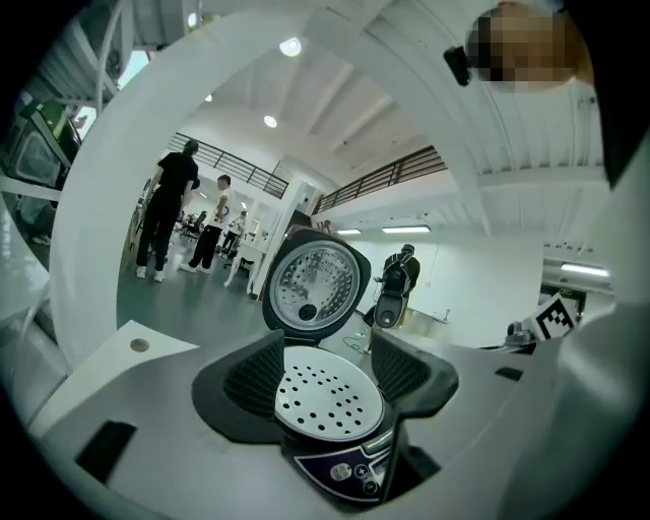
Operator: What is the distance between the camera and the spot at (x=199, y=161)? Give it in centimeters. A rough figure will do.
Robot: 397 cm
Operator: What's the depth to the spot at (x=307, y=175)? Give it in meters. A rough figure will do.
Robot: 5.84 m
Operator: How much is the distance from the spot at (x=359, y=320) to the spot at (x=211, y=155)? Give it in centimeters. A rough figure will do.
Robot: 717 cm
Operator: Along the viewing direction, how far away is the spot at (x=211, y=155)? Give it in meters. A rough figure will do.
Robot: 4.15 m
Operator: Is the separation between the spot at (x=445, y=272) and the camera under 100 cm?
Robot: No
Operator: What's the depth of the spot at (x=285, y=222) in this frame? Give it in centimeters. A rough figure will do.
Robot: 234 cm
